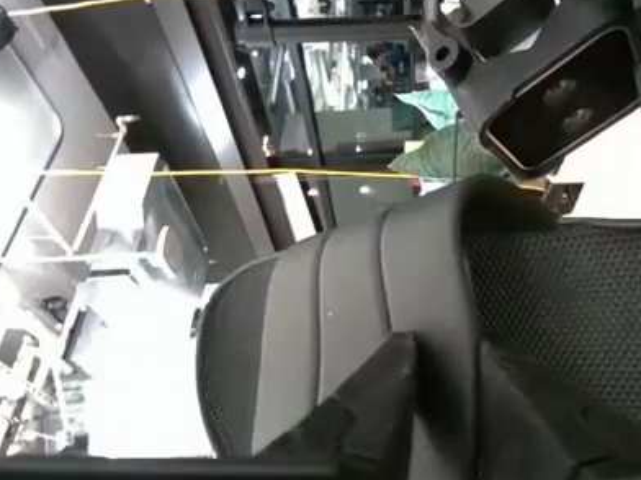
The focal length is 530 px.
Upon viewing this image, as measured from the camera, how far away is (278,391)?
0.125 m

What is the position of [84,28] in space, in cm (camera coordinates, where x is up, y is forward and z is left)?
(145.7, 397.2, 160.5)

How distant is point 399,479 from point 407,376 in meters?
0.016

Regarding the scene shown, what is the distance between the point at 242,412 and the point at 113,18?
14.004 ft

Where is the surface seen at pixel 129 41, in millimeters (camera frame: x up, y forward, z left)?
(1387, 3983, 1309)

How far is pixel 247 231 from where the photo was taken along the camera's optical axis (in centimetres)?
516.8

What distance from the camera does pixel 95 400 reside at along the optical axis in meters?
3.984

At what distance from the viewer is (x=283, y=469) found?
0.035 metres

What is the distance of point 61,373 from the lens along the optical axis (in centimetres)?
380.6

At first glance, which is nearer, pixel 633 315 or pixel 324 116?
pixel 633 315

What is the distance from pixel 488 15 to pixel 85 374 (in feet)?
14.119

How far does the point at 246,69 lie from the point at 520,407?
13.758 ft

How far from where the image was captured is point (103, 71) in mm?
4186

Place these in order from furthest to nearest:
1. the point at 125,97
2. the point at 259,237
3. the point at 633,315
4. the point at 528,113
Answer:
the point at 259,237 → the point at 125,97 → the point at 528,113 → the point at 633,315

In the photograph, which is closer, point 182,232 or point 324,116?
point 324,116

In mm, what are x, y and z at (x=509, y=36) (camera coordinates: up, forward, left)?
(47, 119, -43)

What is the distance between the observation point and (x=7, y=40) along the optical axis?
343.5 cm

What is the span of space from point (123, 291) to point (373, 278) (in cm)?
454.2

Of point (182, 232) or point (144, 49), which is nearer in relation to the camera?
point (144, 49)

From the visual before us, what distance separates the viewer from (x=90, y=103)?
14.285ft

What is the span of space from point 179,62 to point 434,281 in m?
4.234

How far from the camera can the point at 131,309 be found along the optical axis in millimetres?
4390

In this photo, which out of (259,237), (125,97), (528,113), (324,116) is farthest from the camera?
(259,237)
